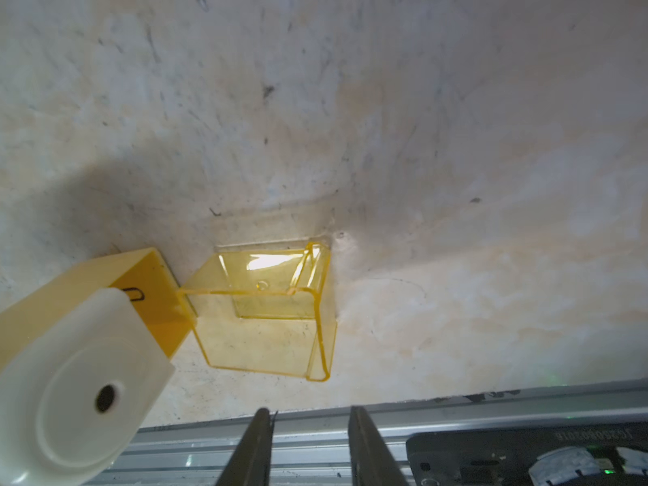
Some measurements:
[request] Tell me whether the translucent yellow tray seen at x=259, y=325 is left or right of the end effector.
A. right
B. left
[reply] B
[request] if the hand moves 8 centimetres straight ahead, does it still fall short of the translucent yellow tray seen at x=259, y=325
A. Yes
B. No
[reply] B
